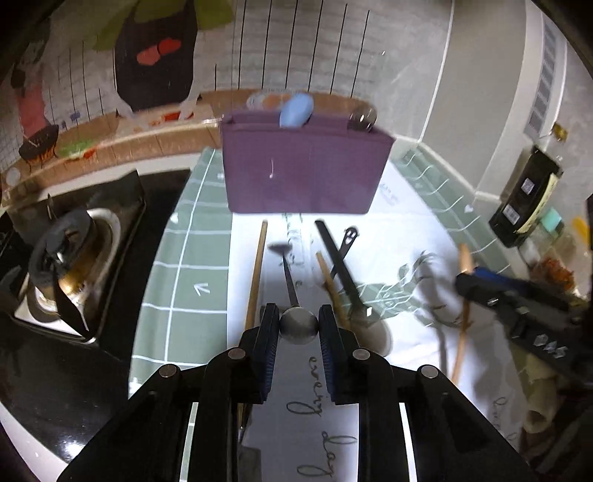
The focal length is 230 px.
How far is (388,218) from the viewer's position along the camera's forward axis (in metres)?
0.29

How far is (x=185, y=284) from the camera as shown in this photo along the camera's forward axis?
18.9cm

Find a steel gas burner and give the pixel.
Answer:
(70,255)

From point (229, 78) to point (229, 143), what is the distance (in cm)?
21.5

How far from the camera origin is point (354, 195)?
0.864 ft

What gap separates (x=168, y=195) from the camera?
0.889ft

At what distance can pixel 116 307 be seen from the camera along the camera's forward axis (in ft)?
0.52

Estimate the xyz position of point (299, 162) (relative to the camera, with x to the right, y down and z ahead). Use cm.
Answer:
(0.2, -9.0, 22.2)

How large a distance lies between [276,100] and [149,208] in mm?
275

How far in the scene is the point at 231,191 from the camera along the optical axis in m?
0.24

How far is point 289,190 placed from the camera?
0.805 feet

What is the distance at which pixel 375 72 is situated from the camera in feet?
1.01

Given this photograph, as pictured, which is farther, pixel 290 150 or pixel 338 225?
pixel 338 225

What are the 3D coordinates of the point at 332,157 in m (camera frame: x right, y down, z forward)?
(0.036, -0.097, 0.221)

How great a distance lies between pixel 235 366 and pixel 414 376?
61 millimetres

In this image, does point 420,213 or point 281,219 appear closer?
point 281,219

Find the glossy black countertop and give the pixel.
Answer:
(48,400)

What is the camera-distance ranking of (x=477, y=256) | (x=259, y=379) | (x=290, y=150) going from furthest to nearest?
1. (x=477, y=256)
2. (x=290, y=150)
3. (x=259, y=379)

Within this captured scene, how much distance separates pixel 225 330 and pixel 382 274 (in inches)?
6.37
